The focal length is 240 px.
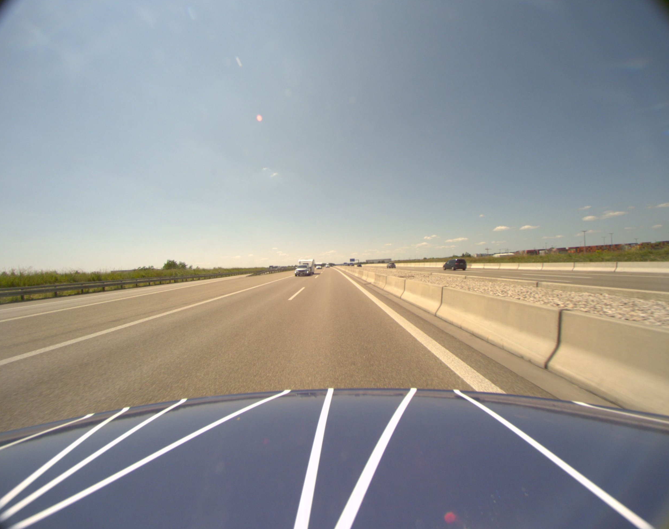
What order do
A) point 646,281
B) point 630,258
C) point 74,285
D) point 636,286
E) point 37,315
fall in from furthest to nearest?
point 630,258
point 74,285
point 646,281
point 636,286
point 37,315

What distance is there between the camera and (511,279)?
18.6 metres

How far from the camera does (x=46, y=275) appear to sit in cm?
1981

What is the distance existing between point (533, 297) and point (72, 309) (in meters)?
16.7

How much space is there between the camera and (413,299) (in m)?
9.05

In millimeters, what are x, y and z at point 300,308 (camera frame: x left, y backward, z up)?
(1313, -9343, -1687)

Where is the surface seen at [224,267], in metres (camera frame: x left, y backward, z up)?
(29.46, -65.02, -0.96)

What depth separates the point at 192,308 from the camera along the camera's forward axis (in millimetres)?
10022

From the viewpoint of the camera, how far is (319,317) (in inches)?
303

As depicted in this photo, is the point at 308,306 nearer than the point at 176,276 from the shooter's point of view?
Yes

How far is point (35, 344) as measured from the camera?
558cm

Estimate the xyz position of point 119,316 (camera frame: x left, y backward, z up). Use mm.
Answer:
(7643, -8548, -1862)

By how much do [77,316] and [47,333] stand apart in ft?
9.47

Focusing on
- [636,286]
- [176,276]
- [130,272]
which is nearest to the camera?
[636,286]

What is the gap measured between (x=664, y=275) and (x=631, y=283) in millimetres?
8156

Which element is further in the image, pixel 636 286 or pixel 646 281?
pixel 646 281

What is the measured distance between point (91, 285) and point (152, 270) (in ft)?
35.4

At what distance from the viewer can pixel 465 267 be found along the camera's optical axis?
109 ft

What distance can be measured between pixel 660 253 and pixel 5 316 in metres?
41.9

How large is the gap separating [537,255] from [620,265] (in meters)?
13.9

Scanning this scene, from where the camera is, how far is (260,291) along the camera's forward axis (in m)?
15.7

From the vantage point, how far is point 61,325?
750 centimetres
